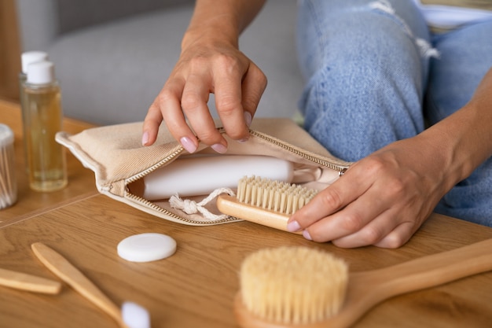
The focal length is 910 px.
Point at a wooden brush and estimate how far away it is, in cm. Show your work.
Pixel: (265, 201)
Endpoints: (217, 203), (313, 196)
Apparent size = sqrt((313 - 217)^2 + (203 - 196)^2) = 96 px
Physical size: about 8.0 cm
Depth = focal length * physical size / apparent size = 910 * 8.0 / 96 = 75.8 cm
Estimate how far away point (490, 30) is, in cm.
98.9
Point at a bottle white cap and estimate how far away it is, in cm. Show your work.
Pixel: (41, 72)
Endpoints: (27, 75), (54, 70)
Apparent size = sqrt((54 - 27)^2 + (75 - 70)^2) = 27 px
Physical size: about 2.7 cm
Depth = focal length * physical size / apparent size = 910 * 2.7 / 27 = 91.0 cm
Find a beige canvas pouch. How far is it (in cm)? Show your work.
Pixel: (141, 160)
Endpoints: (59, 141), (349, 163)
Apparent size = sqrt((349 - 59)^2 + (163 - 141)^2) = 291 px
Physical size: about 25.7 cm
Depth = focal length * physical size / apparent size = 910 * 25.7 / 291 = 80.4 cm
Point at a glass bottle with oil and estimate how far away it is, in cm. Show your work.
Pixel: (43, 127)
Endpoints: (38, 61), (48, 190)
Apparent size = sqrt((48 - 38)^2 + (190 - 61)^2) = 129 px
Physical size: about 13.7 cm
Depth = focal length * physical size / apparent size = 910 * 13.7 / 129 = 96.6 cm
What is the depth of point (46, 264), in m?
0.700
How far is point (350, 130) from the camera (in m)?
0.856
